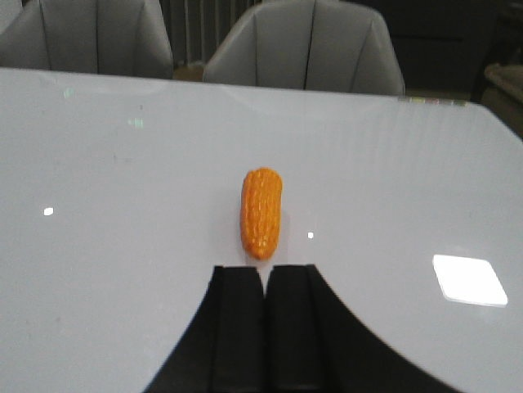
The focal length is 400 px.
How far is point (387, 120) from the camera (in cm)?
76.3
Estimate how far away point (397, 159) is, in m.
0.61
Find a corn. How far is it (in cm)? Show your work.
Location: (260, 214)
Endpoints: (240, 212), (280, 214)
Apparent size = sqrt((280 - 240)^2 + (214 - 212)^2) = 40 px
Physical size: about 4.1 cm
Depth = focal length * physical size / apparent size = 400 * 4.1 / 40 = 41.0 cm
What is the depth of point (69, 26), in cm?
116.5
